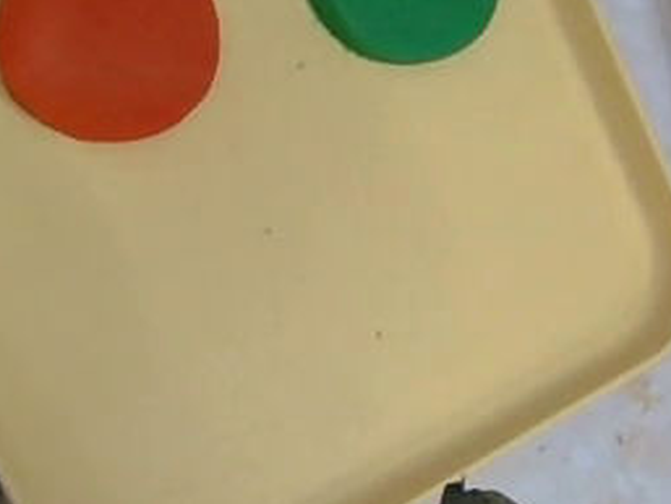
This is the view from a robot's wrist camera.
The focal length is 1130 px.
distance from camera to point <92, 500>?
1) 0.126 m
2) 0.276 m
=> 2
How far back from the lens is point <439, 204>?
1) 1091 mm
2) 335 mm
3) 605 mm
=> 2
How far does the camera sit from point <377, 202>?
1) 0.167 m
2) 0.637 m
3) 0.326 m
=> 3
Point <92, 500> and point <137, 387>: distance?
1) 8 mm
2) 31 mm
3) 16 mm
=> 2
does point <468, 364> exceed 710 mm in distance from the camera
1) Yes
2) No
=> 2
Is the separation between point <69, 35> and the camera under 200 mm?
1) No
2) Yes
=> 1
